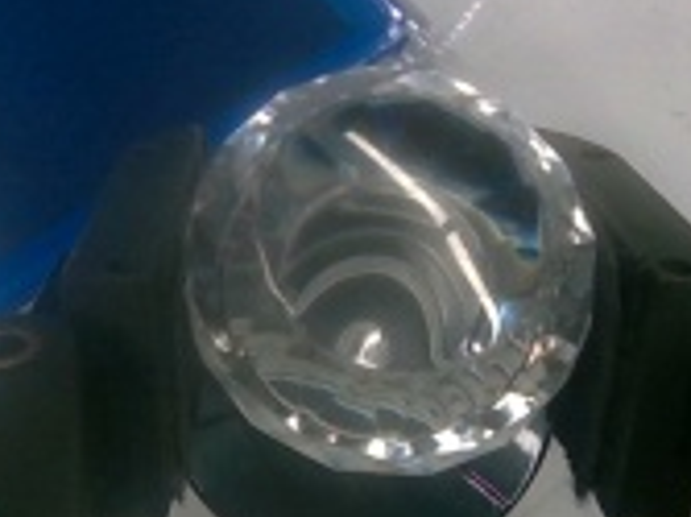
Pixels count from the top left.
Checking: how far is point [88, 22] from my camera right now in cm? 14.4 centimetres.
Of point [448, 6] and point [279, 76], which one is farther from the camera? Point [448, 6].
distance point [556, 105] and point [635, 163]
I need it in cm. 1.6 centimetres.
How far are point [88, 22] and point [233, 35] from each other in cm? 2.4 centimetres.
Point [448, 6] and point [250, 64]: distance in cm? 4.3 centimetres.
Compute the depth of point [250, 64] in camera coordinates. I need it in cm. 14.2 centimetres.
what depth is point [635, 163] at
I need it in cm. 15.6 centimetres.
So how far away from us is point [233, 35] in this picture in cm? 14.4 centimetres.
